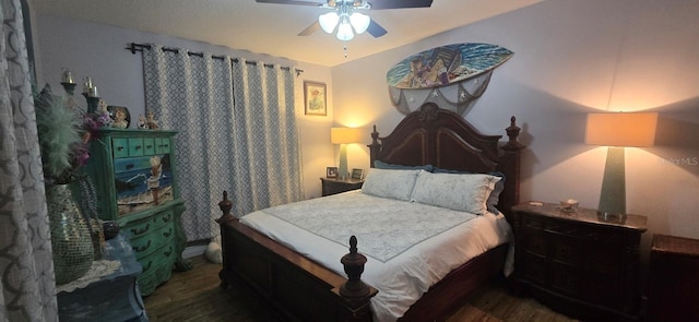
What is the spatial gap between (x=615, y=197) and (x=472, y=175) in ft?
3.17

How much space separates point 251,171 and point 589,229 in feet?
10.9

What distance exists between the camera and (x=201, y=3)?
2416mm

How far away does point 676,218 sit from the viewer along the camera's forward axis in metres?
2.06

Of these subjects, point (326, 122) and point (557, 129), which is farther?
point (326, 122)

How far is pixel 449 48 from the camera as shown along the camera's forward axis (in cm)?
315

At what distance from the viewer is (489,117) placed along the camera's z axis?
116 inches

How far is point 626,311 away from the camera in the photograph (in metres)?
1.94

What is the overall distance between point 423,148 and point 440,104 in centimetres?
53

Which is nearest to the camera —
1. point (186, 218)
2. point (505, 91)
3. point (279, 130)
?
point (505, 91)

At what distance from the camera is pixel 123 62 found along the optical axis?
2961mm

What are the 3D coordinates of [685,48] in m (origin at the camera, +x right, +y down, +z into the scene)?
(2.22, -0.74, 1.98)

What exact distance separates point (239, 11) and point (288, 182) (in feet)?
7.29

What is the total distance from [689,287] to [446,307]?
1386mm

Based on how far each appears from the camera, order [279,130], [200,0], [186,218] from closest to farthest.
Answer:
[200,0]
[186,218]
[279,130]

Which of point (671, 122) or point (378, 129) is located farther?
point (378, 129)

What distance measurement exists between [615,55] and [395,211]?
6.66ft

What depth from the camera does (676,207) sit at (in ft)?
6.75

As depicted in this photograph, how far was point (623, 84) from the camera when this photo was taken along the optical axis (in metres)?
2.21

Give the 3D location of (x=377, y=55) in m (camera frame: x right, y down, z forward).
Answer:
(0.36, -1.39, 3.90)

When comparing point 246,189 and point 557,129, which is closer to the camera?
point 557,129

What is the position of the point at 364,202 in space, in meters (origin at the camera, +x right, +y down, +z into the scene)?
(0.14, 0.41, 2.93)

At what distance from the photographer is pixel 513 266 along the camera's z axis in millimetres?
2461
